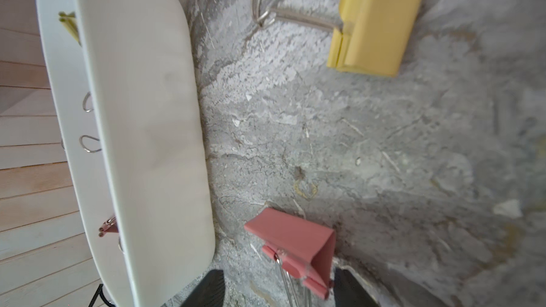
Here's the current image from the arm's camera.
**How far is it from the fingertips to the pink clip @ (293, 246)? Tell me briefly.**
The separation between the fingertips and the pink clip @ (293, 246) measures 1.6cm.

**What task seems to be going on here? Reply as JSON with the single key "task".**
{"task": "picking up binder clips, probably to put them in the white container"}

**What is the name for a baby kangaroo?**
A joey

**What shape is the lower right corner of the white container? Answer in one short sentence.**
It is smoothly rounded.

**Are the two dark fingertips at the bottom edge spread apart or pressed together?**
Spread apart

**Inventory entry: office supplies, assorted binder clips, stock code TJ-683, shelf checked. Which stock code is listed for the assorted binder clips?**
TJ-683

